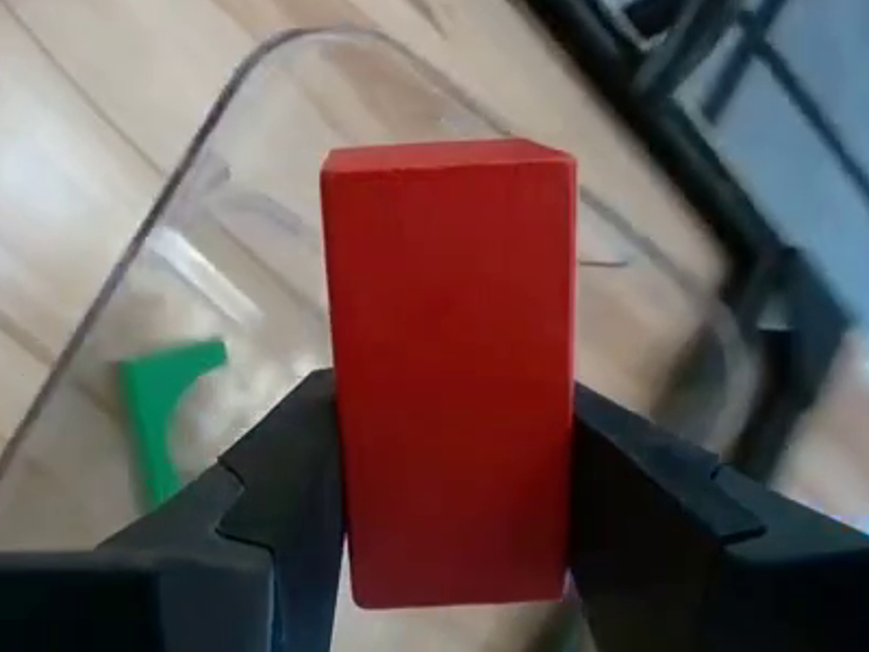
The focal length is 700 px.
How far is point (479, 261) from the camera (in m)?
0.082
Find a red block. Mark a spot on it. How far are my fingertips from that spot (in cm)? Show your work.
Where the fingertips would meet: pixel (457, 403), depth ≈ 10.9 cm
Red block: pixel (446, 379), depth ≈ 8.5 cm
Forward = object depth - fingertip depth = 8.5 - 10.9 = -2.4 cm
Right of the fingertips ≈ -0.4 cm
Down from the fingertips ≈ -0.7 cm
Distance = √(forward² + right² + down²) = √((-2.4)² + (-0.4)² + (-0.7)²) = 2.5 cm
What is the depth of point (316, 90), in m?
0.270
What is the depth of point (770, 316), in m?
0.361
